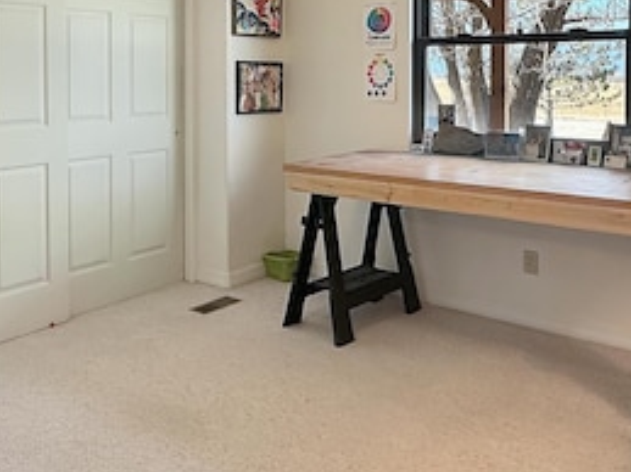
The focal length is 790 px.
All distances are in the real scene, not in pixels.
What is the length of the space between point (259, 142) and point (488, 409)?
2251 millimetres

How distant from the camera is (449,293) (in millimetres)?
4164

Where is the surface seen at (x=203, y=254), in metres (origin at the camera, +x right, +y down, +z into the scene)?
(-0.66, 0.10, 4.67)

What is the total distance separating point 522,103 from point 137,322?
86.6 inches

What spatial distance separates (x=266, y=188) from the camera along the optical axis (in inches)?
186

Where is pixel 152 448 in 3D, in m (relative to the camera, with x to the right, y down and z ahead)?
(-0.54, 0.70, 2.66)

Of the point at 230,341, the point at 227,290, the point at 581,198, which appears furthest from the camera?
the point at 227,290

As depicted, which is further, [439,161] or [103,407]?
[439,161]

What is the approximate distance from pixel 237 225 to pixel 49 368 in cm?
150

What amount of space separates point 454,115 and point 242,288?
1.53m

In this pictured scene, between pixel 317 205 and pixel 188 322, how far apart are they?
90cm

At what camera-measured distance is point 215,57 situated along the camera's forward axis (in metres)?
4.39

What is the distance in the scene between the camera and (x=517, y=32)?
12.7ft

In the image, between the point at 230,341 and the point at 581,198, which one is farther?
the point at 230,341

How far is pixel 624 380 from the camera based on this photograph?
10.6ft

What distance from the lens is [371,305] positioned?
13.8 ft

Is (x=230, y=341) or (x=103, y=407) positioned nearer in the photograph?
(x=103, y=407)

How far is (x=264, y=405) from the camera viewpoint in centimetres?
300

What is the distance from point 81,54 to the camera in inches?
156

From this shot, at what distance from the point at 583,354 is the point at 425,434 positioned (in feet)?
3.66

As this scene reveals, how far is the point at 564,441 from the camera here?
8.86 feet

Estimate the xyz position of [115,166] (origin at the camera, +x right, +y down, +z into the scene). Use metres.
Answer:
(-1.07, -0.38, 4.24)

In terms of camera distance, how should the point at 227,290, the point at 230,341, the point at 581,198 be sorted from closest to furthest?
1. the point at 581,198
2. the point at 230,341
3. the point at 227,290
